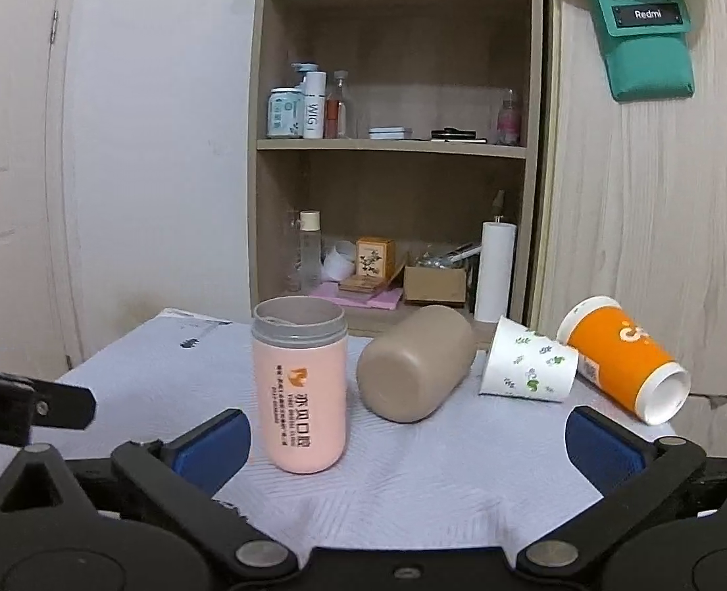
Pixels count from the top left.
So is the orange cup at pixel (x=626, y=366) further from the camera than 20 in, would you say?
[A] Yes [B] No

B

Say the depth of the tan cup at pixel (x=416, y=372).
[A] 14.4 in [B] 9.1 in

A

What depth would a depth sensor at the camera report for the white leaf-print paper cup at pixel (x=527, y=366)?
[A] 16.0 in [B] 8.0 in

A

